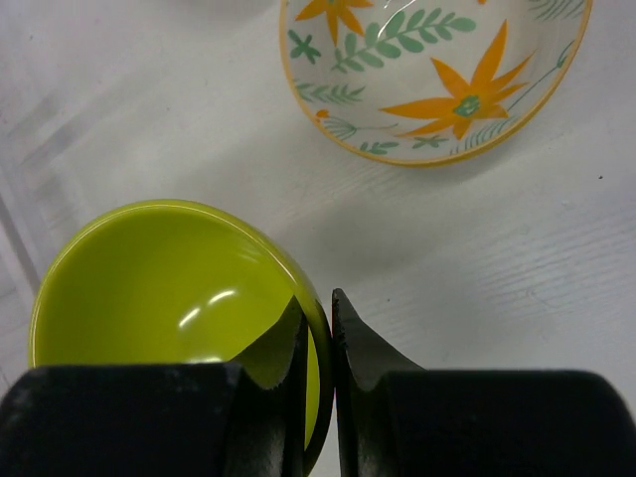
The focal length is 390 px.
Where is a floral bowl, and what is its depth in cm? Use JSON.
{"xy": [409, 81], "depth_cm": 20.0}
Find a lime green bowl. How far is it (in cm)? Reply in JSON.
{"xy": [164, 280], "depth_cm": 16.1}
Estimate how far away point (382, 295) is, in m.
0.242
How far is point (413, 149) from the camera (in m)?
0.167
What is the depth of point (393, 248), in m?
0.236
